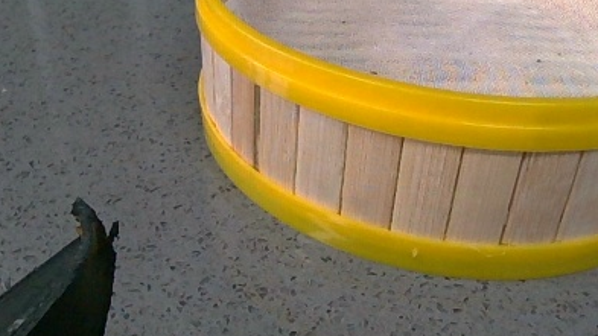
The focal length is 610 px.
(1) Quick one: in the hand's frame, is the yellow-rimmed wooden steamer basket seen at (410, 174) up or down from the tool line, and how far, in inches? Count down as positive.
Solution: 1.4
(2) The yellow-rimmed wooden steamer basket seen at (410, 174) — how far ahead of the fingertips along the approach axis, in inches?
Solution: 2.9
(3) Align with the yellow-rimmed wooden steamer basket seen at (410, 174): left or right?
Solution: right
